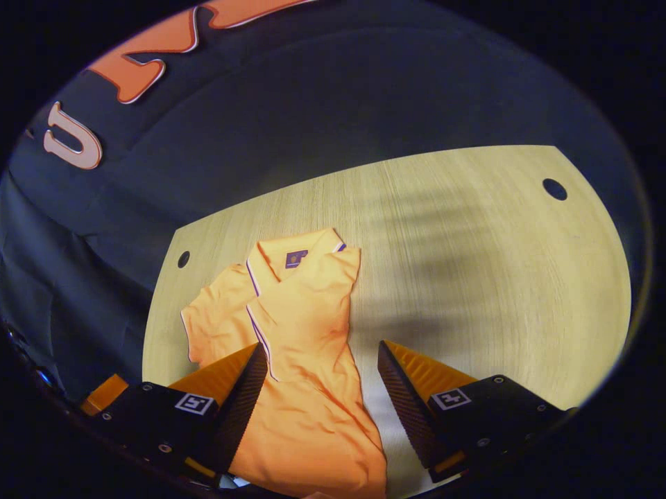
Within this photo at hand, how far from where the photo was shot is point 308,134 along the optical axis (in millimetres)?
313

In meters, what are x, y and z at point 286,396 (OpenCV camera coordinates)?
(-0.053, 0.204, 0.212)

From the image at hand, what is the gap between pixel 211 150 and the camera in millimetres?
316

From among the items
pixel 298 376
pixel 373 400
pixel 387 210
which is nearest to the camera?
pixel 373 400

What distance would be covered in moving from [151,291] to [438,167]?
1.03m

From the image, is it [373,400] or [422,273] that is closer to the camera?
[373,400]

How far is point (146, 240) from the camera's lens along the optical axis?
0.51m

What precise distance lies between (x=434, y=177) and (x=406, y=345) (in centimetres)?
28.6

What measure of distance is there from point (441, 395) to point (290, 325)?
22.5 centimetres

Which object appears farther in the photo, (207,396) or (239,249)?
(239,249)

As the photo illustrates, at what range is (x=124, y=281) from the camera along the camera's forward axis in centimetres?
54.1

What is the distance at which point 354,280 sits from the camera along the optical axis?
27.3 cm

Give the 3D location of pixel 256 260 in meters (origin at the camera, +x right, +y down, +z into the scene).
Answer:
(-0.128, 0.021, 0.354)

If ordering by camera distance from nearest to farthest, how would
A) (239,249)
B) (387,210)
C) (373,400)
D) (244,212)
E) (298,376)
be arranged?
(373,400) < (298,376) < (387,210) < (239,249) < (244,212)

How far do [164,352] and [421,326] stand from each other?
499mm

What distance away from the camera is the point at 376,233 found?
0.31m

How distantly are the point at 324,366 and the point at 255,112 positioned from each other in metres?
0.40

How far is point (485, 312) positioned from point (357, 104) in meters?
0.35

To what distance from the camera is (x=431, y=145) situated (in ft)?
1.10

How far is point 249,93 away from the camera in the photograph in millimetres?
218

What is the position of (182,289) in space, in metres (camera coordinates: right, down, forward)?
(-0.336, 0.100, 0.407)

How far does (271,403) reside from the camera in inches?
8.27

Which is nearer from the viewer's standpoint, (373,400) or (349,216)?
(373,400)
